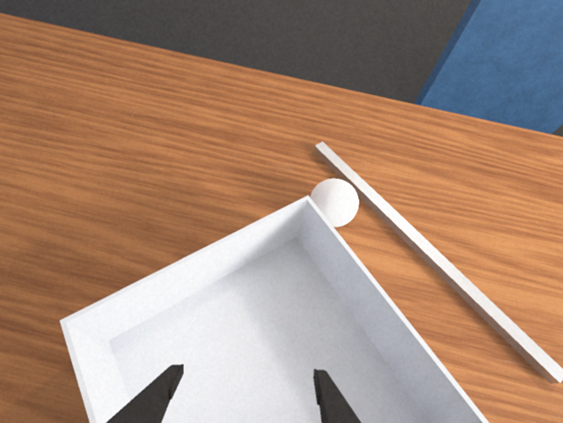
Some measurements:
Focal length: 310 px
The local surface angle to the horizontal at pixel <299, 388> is 0 deg.
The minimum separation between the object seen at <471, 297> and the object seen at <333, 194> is 21 mm.
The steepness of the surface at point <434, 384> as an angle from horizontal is 90 deg.
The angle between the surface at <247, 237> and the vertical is 0 deg.
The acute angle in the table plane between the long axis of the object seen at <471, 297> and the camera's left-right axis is 52 deg.
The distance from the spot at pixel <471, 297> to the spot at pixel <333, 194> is 141 mm.
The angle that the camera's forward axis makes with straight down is 32 deg.
